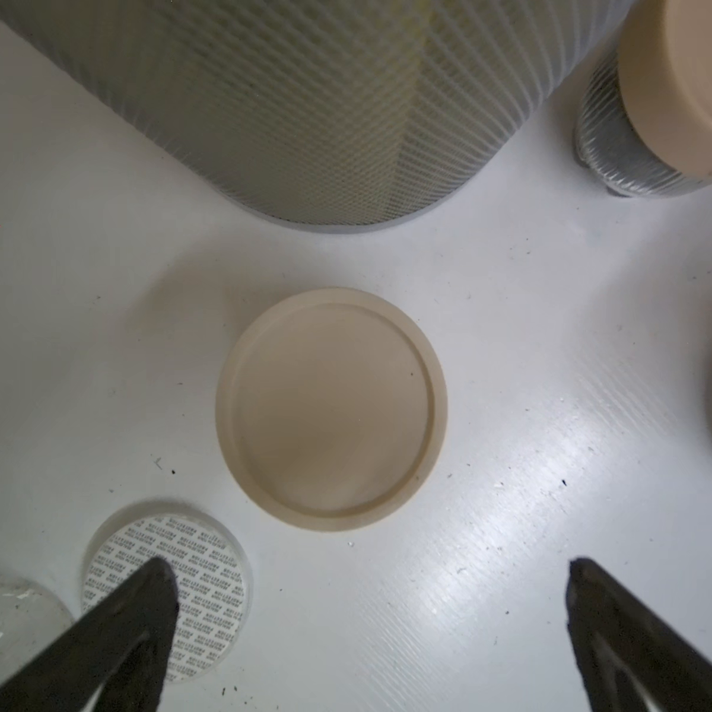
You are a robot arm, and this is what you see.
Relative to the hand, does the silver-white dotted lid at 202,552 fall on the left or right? left
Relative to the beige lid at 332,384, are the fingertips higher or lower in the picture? lower
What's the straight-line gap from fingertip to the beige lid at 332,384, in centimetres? 6
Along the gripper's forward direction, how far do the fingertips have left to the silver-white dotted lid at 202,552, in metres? 0.08
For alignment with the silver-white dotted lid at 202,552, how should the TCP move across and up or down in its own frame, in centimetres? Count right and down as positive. -9, 10
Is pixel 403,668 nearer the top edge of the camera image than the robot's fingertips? no
